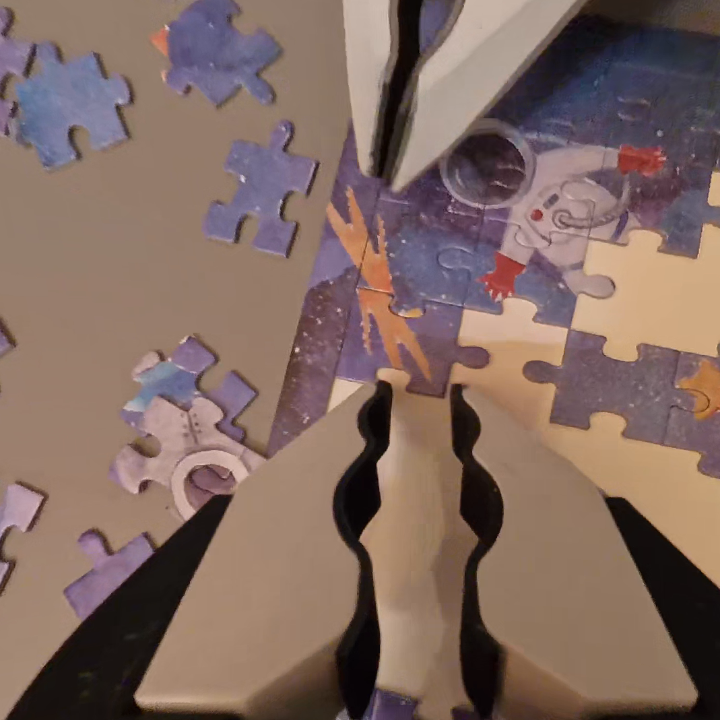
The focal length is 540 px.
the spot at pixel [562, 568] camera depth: 7 cm
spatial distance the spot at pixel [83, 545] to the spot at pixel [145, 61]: 15 cm
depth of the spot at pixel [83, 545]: 16 cm
